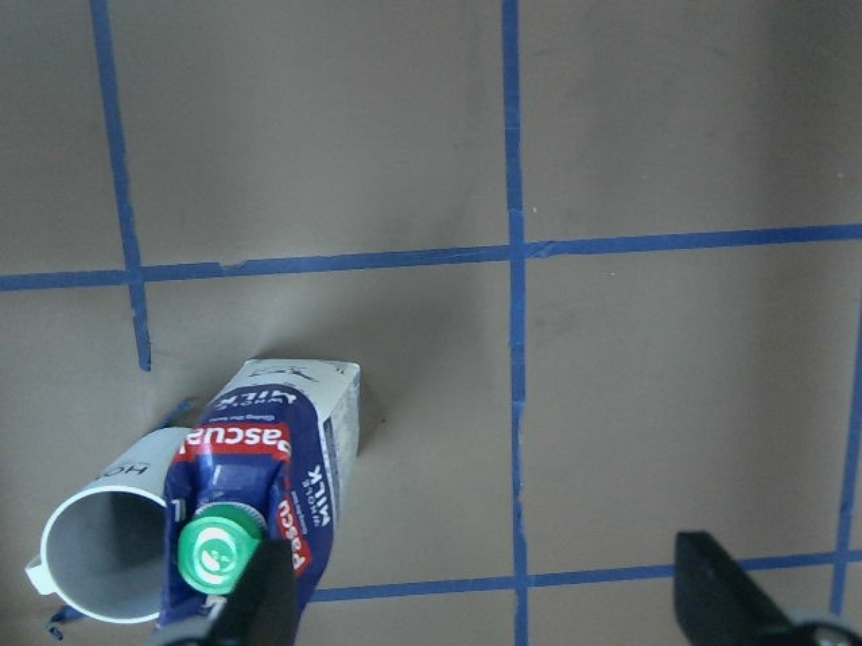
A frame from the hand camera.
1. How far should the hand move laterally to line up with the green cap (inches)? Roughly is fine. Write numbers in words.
left: four inches
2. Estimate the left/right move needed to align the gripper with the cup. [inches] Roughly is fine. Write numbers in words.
left: eight inches
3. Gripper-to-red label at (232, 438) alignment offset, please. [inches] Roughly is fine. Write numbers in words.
left: four inches and up: zero inches
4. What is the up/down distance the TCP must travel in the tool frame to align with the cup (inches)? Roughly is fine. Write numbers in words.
down: four inches
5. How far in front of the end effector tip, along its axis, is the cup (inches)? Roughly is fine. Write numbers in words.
eight inches
